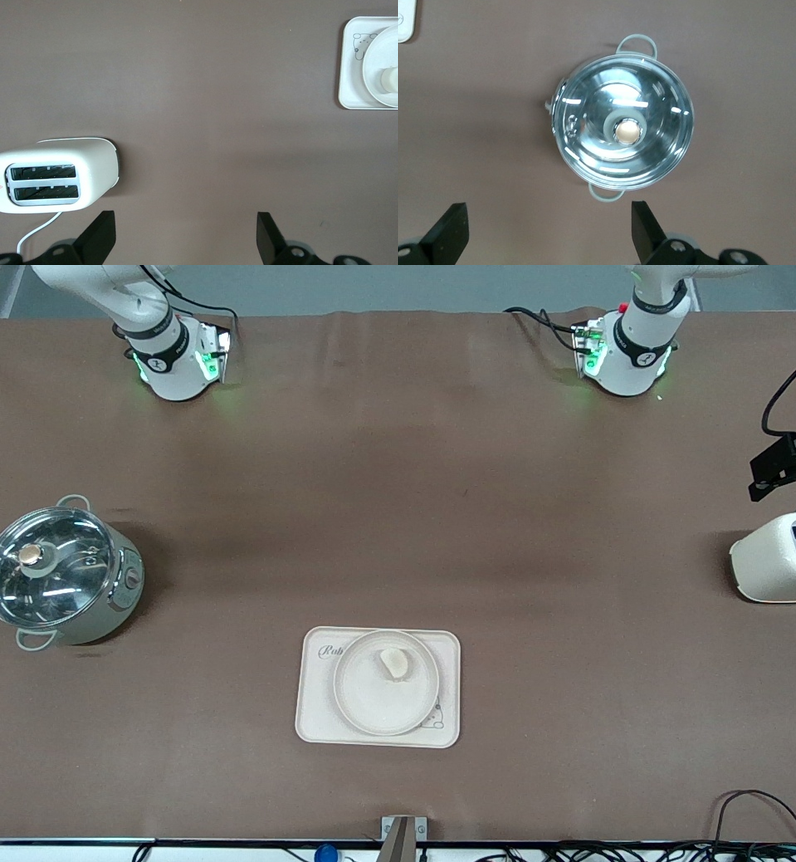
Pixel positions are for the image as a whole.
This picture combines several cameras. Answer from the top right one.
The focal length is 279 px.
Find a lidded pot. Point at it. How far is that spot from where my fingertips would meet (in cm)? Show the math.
Where the fingertips would meet: at (550, 206), depth ≈ 16.4 cm
Lidded pot: at (625, 122), depth ≈ 42.4 cm
Ahead = object depth - fingertip depth = 42.4 - 16.4 = 26.0 cm
Right of the fingertips ≈ 9.7 cm
Down from the fingertips ≈ -3.4 cm
Total distance = √(ahead² + right² + down²) = √(26.0² + 9.7² + (-3.4)²) = 28.0 cm
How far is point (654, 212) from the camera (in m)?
0.643
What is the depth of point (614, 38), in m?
0.590
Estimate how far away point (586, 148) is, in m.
0.538
